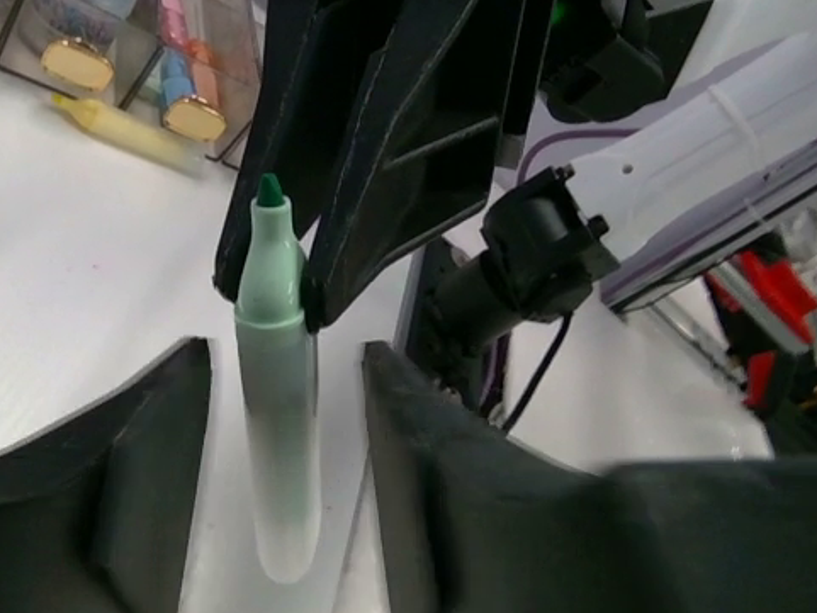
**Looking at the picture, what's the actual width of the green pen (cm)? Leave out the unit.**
1.5

